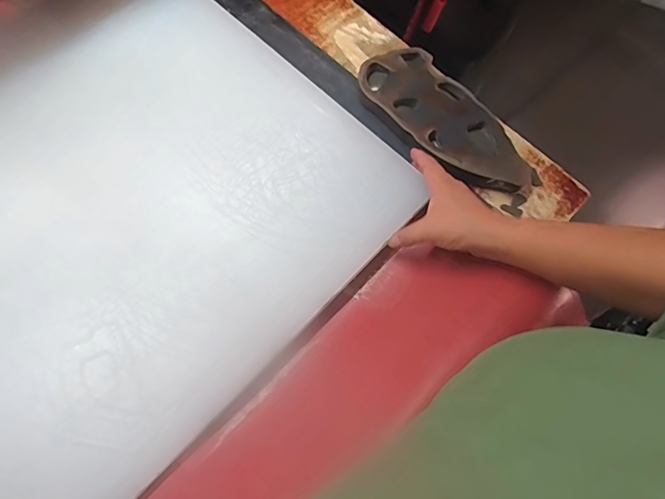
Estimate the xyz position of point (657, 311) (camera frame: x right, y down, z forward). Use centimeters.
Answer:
(26.4, 5.1, 36.3)

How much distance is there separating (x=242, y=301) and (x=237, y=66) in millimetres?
295

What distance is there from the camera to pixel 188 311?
1.456ft

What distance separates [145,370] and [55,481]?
113 mm

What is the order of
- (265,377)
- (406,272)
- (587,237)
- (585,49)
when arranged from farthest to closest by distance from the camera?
(585,49) > (406,272) > (265,377) > (587,237)

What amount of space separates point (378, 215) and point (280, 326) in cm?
16.1

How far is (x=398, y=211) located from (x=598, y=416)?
316 millimetres

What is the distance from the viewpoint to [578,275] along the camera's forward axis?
1.284 feet

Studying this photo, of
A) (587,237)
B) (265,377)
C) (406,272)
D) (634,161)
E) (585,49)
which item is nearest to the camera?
(587,237)

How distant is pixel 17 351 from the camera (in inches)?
16.49

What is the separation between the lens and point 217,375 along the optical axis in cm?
43.2

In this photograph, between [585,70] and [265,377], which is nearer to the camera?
[265,377]

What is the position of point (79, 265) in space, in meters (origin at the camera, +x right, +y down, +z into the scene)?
(-0.254, 0.017, 0.449)

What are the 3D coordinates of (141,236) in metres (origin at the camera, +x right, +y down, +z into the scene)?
(-0.199, -0.013, 0.466)

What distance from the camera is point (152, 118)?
1.700 ft

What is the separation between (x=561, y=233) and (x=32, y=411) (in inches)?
19.63

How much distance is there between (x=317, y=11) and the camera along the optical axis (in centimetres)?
63.7

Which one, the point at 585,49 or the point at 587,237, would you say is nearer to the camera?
the point at 587,237

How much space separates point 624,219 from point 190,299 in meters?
1.971

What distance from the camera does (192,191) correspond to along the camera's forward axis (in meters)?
0.486

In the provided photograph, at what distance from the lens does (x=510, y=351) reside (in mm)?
288

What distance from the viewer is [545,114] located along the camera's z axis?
1766mm
